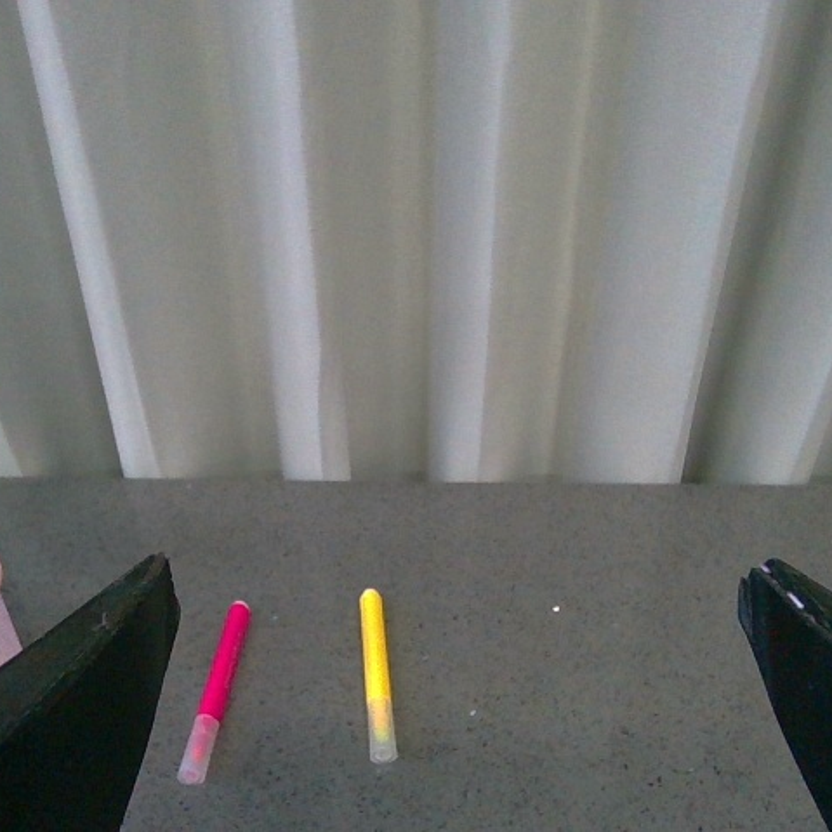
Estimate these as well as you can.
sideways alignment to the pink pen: left 12 centimeters
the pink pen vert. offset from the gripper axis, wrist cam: down 29 centimeters
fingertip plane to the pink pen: 21 centimeters
